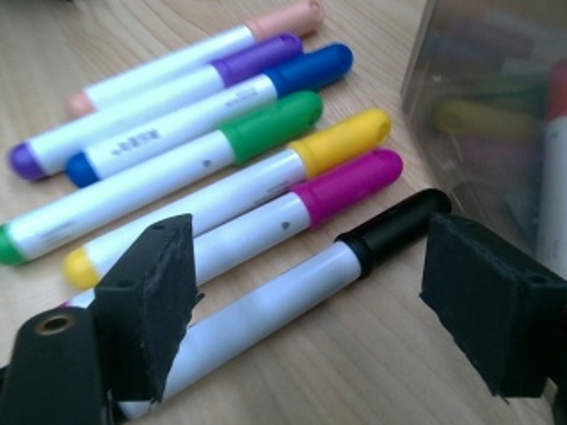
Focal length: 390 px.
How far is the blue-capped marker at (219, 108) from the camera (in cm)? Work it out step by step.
Physical span: about 13.3 cm
Endpoints: (69, 172), (351, 54)
Span in the image = sqrt((351 - 69)^2 + (172 - 54)^2) = 306 px
Depth = focal length * physical span / span in the image = 390 * 13.3 / 306 = 17.0 cm
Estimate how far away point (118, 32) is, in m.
0.201
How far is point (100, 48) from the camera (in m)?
0.193
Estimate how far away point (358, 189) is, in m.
0.142
